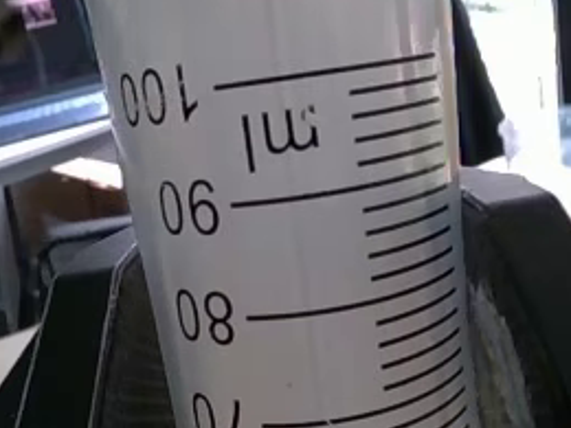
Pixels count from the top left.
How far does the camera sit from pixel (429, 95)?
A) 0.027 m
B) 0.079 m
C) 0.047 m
B) 0.079 m
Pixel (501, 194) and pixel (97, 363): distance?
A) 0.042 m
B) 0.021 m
A) 0.042 m
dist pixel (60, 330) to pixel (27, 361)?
0.004 m
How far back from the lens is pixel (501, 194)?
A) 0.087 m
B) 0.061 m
A) 0.087 m
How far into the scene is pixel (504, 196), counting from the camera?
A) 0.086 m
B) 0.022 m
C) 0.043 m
A) 0.086 m
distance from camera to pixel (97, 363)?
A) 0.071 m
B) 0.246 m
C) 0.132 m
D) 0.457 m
A) 0.071 m
